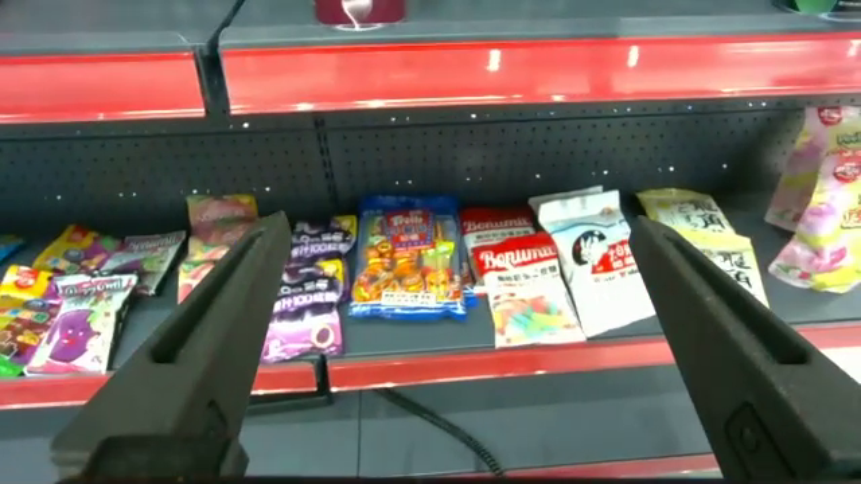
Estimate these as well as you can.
What's the camera's distance to the bags?

661 millimetres

Determine whether the bags is wider than 94 millimetres.

yes

